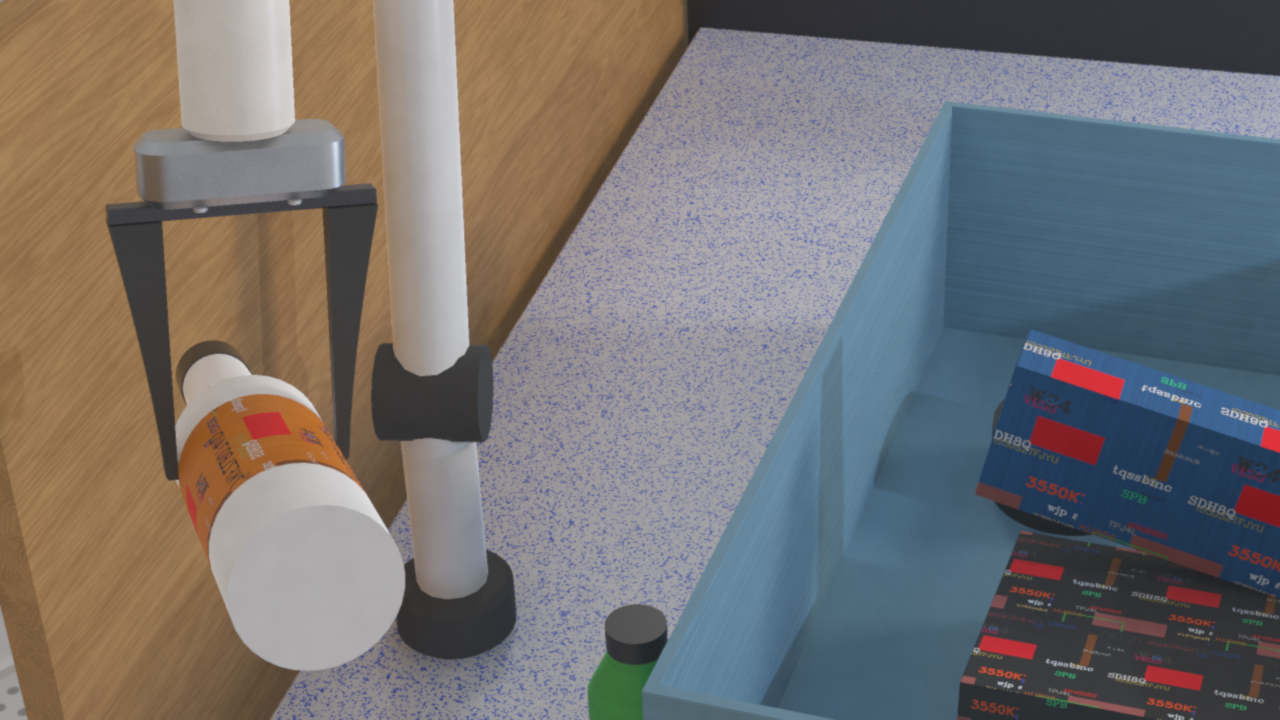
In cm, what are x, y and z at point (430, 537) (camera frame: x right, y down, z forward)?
(-11.5, 9.7, 124.7)

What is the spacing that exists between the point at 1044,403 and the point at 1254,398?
339mm

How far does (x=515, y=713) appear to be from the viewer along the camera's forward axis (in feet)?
4.061

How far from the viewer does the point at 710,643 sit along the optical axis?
1069 mm

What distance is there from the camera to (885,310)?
1.350 meters

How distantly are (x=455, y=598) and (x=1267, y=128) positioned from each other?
848 millimetres

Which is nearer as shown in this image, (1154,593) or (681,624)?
(681,624)

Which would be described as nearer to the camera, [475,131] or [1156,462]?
[1156,462]

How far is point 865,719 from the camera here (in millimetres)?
1219

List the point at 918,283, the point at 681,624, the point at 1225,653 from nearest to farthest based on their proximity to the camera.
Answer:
the point at 681,624
the point at 1225,653
the point at 918,283

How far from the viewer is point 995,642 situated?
115.7 centimetres

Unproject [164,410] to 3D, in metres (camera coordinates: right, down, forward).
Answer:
(-0.176, 0.019, 0.842)

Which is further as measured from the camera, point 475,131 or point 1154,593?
point 475,131

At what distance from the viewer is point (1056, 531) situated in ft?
4.423

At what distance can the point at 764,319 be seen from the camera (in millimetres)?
1572

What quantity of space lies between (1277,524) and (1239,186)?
321 millimetres

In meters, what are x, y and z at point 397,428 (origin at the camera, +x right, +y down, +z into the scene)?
(-0.128, 0.036, 1.202)

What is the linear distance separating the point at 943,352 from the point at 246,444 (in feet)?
2.599

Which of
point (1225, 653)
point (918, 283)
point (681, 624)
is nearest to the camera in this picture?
point (681, 624)

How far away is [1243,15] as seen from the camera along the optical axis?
1843mm

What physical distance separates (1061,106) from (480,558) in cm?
77.4

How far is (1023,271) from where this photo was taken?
150.6 cm

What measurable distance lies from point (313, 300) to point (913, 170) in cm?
37.7
